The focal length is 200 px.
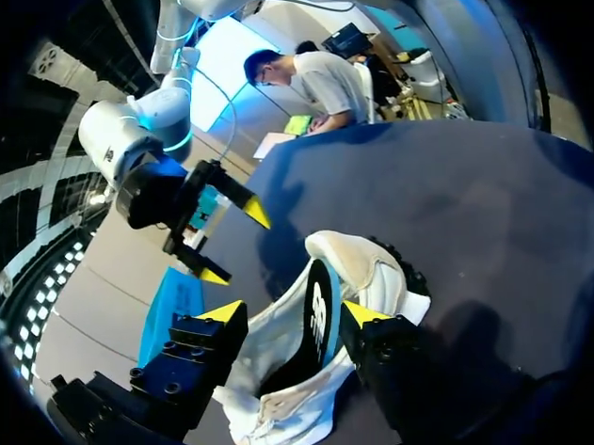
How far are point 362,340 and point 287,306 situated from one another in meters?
0.098

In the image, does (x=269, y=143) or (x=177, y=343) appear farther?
(x=269, y=143)

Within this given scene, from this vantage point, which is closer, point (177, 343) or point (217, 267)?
point (177, 343)

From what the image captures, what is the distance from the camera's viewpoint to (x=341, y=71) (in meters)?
0.683

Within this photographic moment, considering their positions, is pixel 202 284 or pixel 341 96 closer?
pixel 202 284

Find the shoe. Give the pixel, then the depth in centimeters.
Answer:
(376, 271), 11.4 centimeters

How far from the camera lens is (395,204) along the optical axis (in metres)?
0.239

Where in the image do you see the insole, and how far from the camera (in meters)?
(318, 312), 0.123 meters

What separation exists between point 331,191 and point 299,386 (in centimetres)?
32.1

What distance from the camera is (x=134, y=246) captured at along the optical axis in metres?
1.938

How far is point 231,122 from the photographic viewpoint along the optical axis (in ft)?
5.850

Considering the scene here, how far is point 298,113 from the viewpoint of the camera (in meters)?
1.907

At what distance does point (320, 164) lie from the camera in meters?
0.457

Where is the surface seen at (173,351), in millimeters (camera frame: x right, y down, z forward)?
(-52, 54, 59)

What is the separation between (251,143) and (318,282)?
6.920ft

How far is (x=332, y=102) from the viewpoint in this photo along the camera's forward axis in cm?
74.6

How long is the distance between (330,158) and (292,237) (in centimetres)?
20.4

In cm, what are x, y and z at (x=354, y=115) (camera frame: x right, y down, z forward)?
(26.8, -50.0, 80.5)

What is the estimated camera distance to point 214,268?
23.0 centimetres
